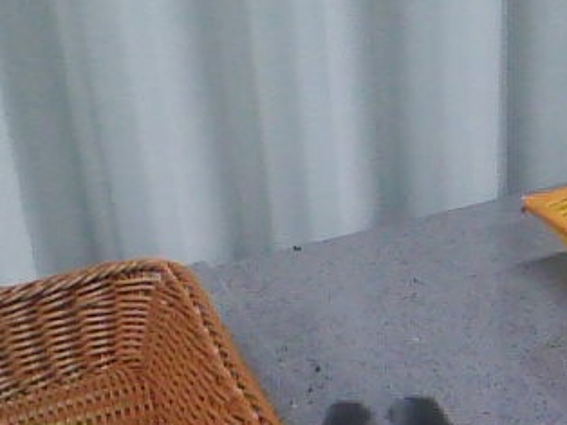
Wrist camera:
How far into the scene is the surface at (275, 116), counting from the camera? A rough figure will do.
73 cm
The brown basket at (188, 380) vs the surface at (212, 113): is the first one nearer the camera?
yes
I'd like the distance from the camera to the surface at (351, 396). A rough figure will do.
51 cm
